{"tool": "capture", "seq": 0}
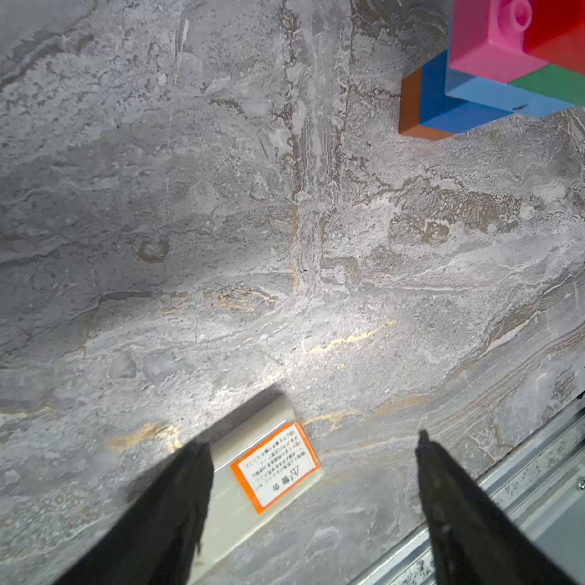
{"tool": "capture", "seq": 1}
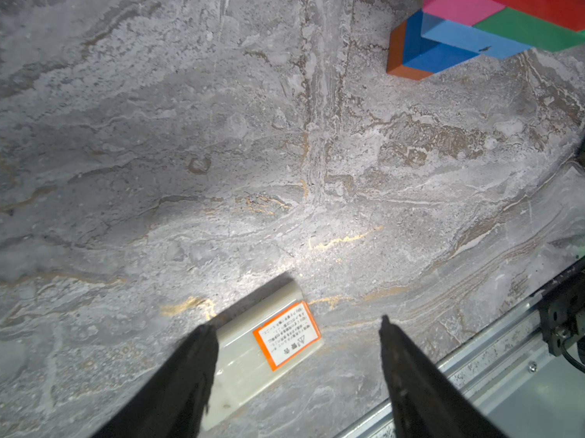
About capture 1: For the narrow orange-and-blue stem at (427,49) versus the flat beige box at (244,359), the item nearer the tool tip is the flat beige box.
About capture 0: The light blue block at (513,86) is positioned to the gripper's right.
